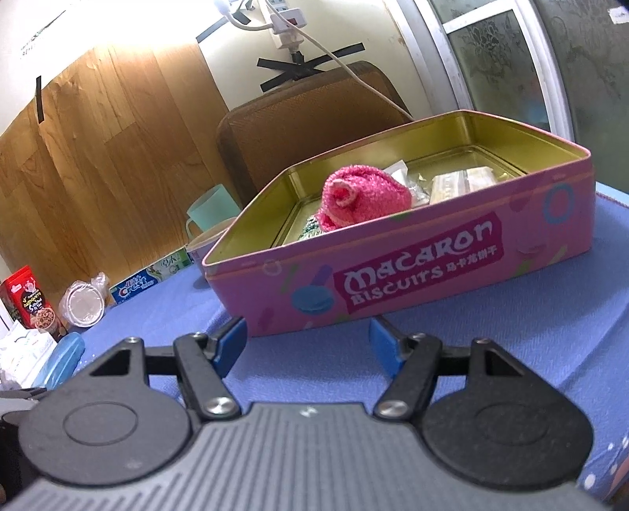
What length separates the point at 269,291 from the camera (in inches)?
7.35

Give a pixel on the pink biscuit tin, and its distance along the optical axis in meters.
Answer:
(413, 271), 0.160 meters

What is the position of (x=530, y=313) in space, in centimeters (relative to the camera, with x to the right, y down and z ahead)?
(12.5, 3.4, 12.6)

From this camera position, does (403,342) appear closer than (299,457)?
No

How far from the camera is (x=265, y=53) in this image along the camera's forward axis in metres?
0.450

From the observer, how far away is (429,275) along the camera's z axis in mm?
160

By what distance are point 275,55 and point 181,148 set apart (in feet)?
0.818

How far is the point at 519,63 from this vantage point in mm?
288

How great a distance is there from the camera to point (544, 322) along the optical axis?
4.57 inches

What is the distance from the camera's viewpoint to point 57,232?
19.03 inches

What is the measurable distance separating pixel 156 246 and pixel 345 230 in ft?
1.705

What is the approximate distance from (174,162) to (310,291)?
45.0 centimetres

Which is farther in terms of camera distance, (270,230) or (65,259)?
(65,259)

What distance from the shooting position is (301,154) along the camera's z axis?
0.495 meters

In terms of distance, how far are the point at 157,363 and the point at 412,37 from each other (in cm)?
65.0

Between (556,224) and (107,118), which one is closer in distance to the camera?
(556,224)

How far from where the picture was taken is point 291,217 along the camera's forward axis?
39.5 cm

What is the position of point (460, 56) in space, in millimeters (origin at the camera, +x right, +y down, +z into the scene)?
(297, -379, 410)
